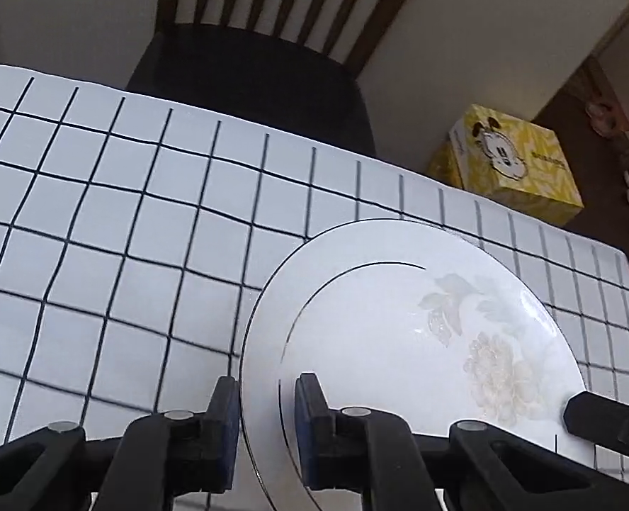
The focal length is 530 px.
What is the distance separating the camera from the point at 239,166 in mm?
370

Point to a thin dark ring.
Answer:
(360, 266)

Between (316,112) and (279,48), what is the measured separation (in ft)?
0.56

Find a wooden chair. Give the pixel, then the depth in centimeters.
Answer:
(275, 3), 92.2 centimeters

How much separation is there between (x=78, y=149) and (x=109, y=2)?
0.77 meters

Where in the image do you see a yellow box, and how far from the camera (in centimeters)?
[515,165], 105.9 centimeters

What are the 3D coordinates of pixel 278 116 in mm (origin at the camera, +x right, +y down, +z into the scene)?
(-58, -229, 853)

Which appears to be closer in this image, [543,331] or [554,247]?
[543,331]

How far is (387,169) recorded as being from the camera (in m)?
0.42

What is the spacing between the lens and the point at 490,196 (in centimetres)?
104.0

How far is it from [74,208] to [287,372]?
0.21 metres

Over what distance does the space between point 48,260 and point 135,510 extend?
0.26 m

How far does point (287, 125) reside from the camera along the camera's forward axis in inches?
33.57

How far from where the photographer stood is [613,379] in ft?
1.34

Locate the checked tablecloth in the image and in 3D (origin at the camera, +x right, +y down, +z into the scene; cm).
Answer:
[61, 243], at (-15.1, -0.8, 29.4)

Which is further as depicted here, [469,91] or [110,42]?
[469,91]

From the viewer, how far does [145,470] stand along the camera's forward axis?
0.08 metres

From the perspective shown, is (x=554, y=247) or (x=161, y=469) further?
(x=554, y=247)

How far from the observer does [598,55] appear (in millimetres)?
2452

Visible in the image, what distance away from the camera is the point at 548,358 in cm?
20.8

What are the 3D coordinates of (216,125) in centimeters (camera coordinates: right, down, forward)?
(-7.2, -9.7, 38.2)
